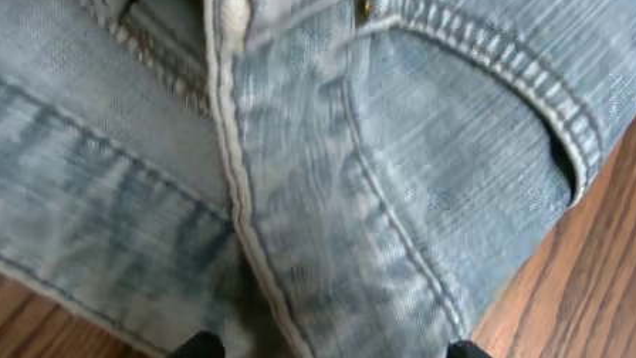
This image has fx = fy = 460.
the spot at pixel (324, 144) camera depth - 4.6 in
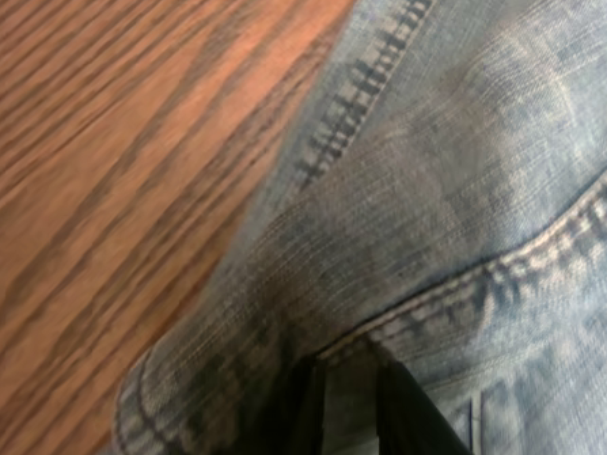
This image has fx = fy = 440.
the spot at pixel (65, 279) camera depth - 5.6 in
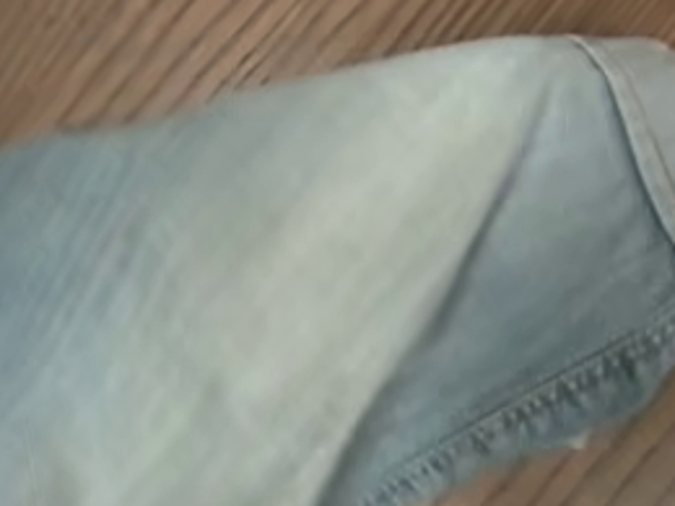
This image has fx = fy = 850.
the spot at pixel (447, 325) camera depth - 10.3 in
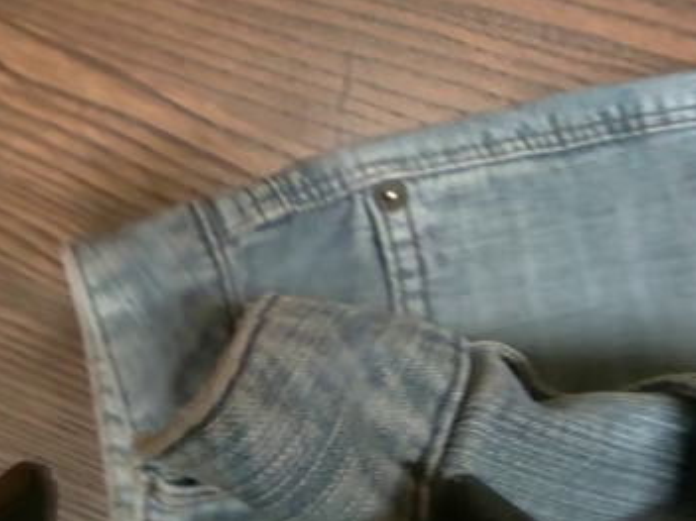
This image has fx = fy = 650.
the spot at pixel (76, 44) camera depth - 7.3 in
